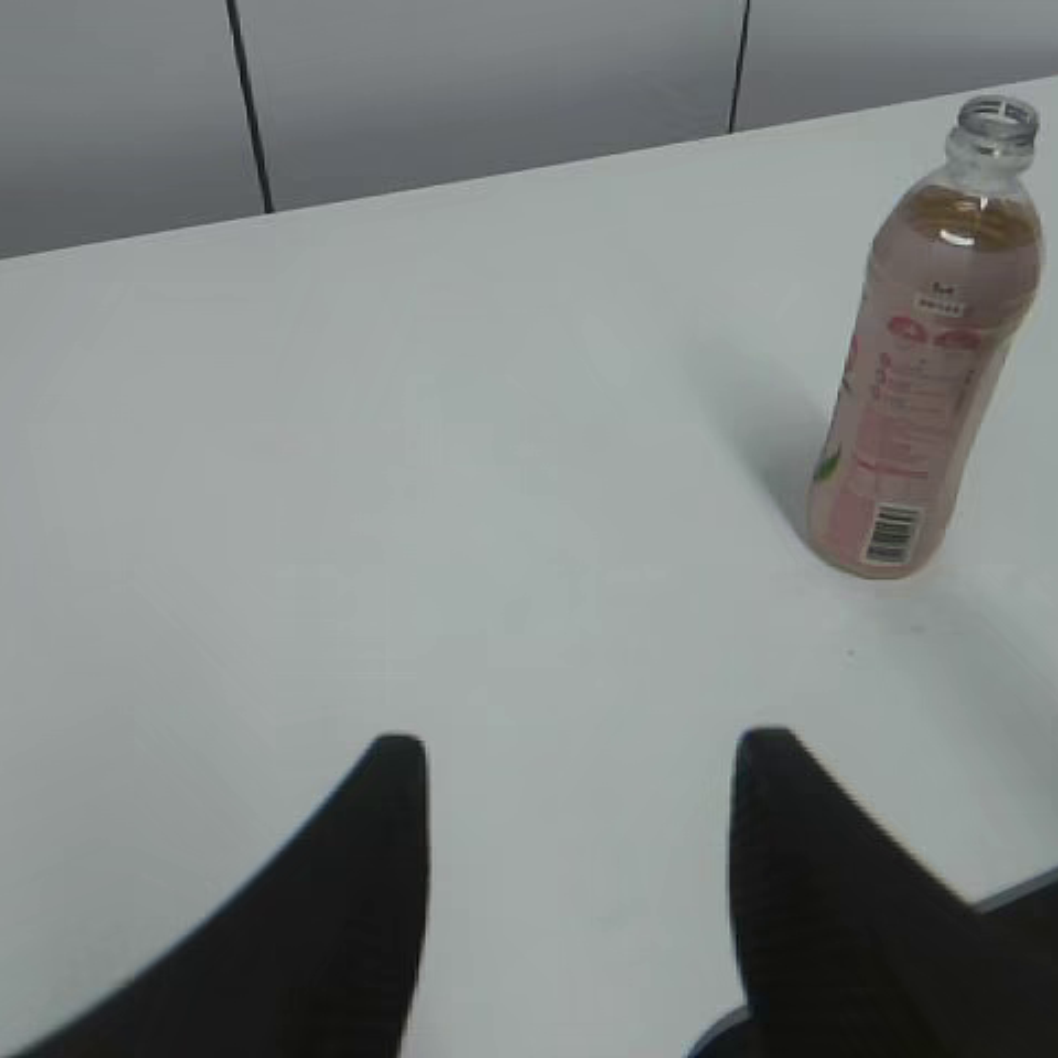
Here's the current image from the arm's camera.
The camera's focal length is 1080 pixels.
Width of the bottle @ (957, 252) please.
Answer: Around 5.5 cm
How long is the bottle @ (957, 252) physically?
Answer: Around 19.8 cm
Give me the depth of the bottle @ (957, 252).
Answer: Around 37.6 cm
